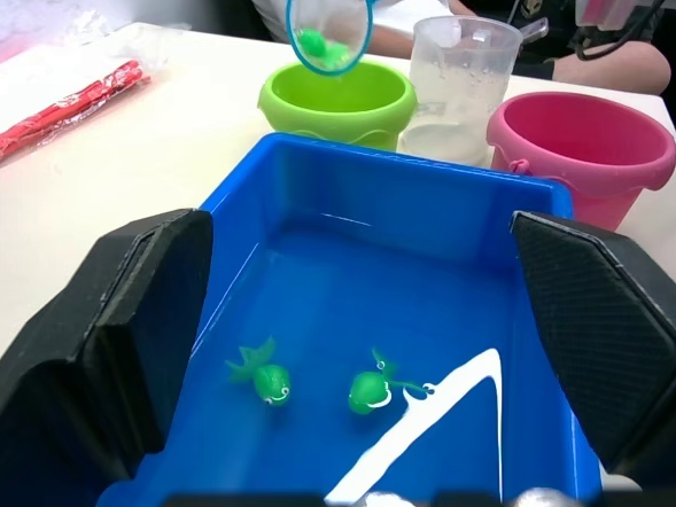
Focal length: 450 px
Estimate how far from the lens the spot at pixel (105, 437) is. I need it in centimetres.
6.1cm
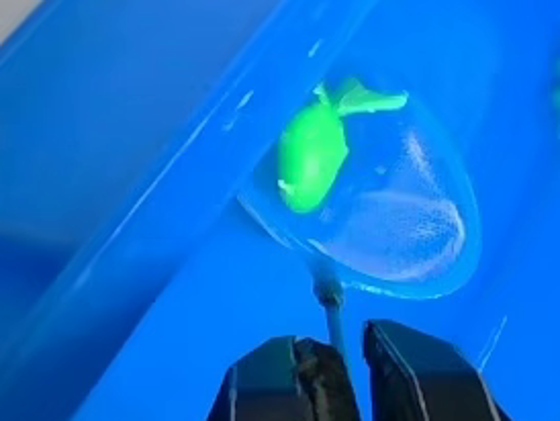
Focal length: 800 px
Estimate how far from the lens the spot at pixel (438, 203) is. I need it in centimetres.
22.0cm
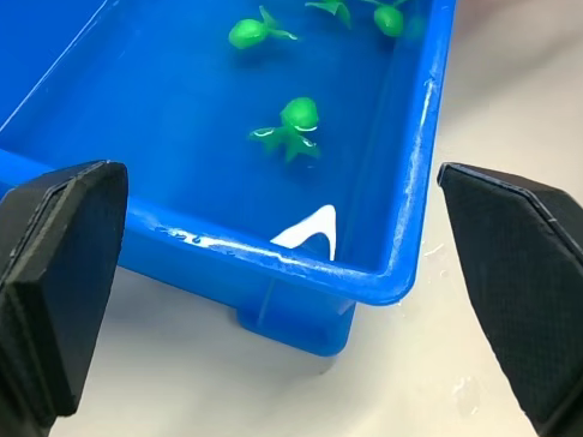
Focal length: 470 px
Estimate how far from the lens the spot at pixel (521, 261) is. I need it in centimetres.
7.4cm
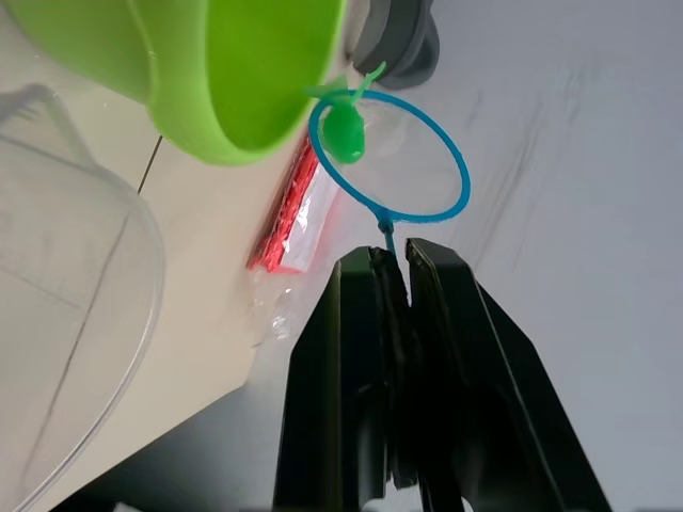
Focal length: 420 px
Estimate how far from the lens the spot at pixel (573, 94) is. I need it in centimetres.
60.4cm
